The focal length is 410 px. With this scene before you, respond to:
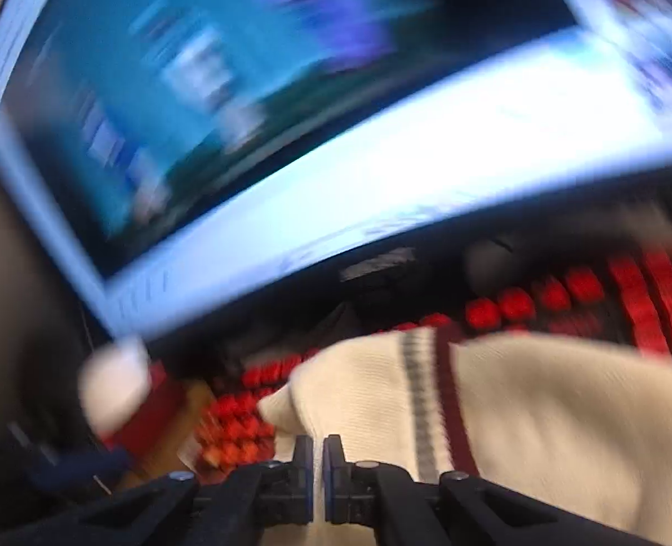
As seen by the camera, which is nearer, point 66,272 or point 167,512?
point 167,512

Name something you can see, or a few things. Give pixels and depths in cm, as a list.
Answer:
- sweater (568, 418): 13.4 cm

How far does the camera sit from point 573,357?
0.141m

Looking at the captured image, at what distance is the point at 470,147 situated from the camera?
0.549 feet

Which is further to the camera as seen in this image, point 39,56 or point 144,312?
point 144,312

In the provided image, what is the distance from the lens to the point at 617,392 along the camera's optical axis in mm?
121

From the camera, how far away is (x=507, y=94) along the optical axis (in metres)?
0.149

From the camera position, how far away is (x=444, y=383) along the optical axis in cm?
18.2

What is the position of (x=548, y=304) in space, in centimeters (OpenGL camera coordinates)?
(10.8, -1.2, -19.1)

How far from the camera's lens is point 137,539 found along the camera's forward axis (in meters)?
0.053

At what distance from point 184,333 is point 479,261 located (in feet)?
0.753

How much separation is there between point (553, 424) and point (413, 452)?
0.213ft

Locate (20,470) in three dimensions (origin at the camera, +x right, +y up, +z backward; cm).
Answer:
(-17.0, -9.7, -15.5)

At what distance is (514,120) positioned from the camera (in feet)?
0.504

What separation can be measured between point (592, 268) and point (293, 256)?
169mm

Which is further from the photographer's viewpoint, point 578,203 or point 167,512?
point 578,203

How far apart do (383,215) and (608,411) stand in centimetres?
13.4

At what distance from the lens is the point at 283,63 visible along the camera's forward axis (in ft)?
0.585
